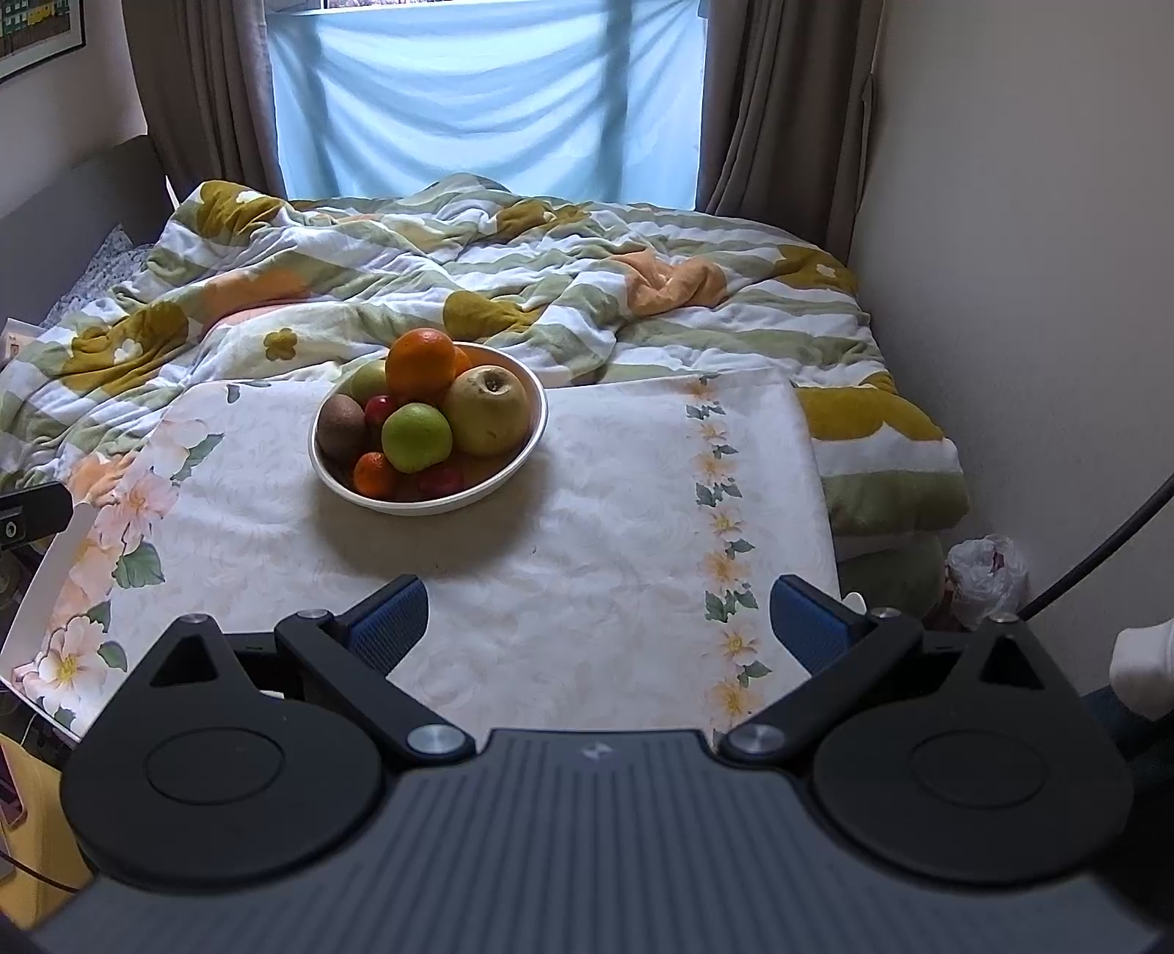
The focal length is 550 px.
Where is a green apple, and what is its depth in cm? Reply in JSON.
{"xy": [417, 435], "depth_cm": 37.1}
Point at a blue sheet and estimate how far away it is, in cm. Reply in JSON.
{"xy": [544, 97], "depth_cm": 130.9}
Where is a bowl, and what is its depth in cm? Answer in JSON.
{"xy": [413, 505], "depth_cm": 35.5}
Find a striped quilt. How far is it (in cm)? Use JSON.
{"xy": [254, 286], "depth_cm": 88.9}
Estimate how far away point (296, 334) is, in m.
0.815
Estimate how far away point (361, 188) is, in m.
1.478
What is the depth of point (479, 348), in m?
0.485
